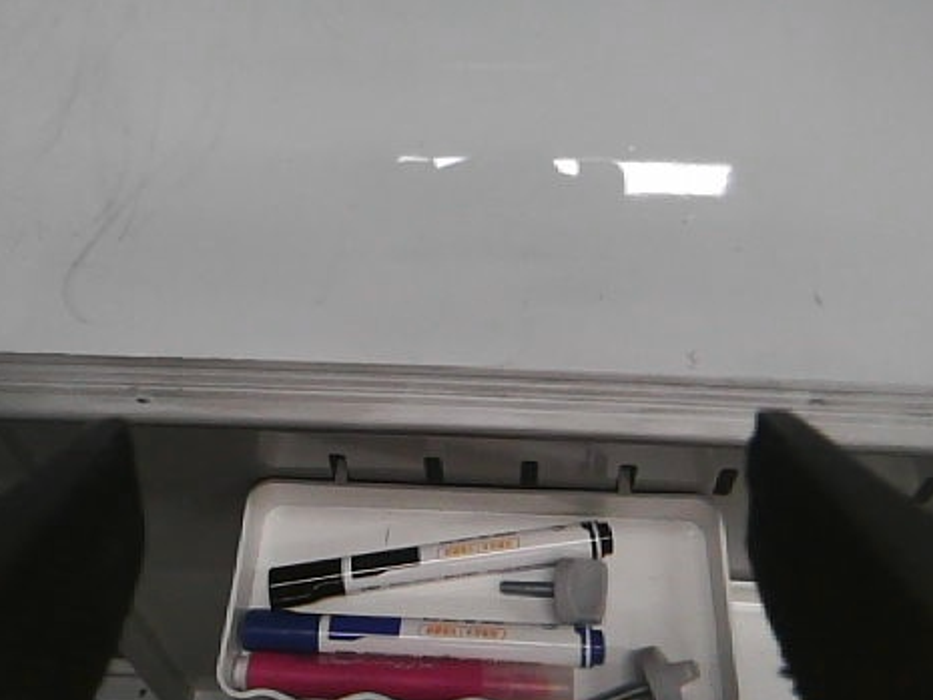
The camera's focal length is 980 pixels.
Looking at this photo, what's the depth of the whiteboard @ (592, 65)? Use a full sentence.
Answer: The distance between the lens and the whiteboard is 27.0 cm.
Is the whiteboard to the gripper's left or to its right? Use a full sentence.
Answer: In this image, the whiteboard sits on the gripper's right.
